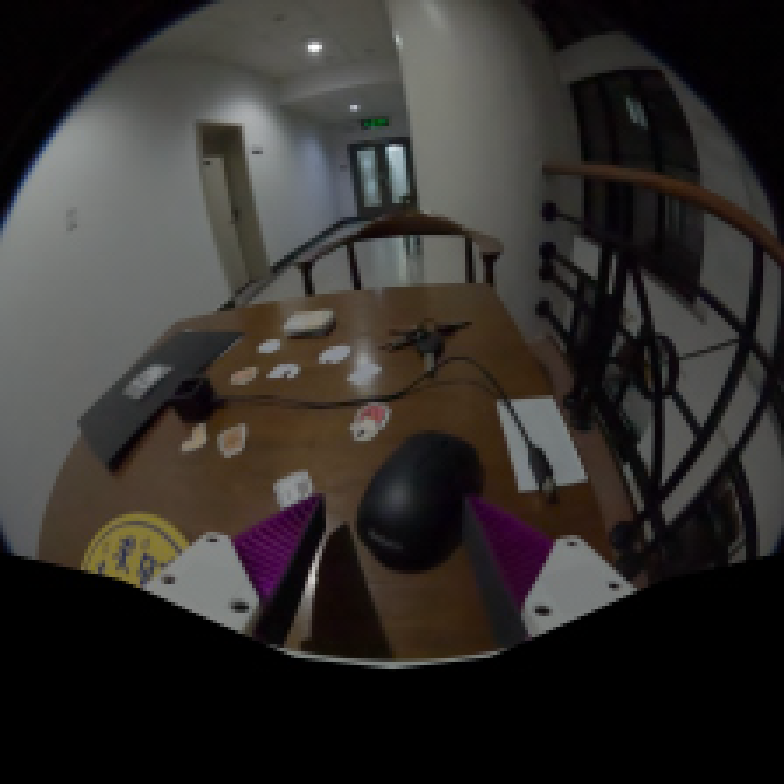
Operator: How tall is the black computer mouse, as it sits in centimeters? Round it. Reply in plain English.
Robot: It's 4 cm tall.
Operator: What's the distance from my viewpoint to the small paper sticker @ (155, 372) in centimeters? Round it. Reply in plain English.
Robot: The camera is 39 cm from the small paper sticker @ (155, 372).
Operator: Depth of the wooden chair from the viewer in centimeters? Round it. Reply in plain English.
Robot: Close to 106 cm.
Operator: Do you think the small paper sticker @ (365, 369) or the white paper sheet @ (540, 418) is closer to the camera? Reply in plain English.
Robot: Going with the white paper sheet.
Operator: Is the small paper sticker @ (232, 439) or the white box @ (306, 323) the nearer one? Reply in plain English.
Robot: Looks like the small paper sticker.
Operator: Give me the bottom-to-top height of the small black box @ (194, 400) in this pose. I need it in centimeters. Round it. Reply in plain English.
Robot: I'd say 3 cm.
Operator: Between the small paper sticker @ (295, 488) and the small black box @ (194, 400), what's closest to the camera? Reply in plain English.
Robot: That would be the small paper sticker.
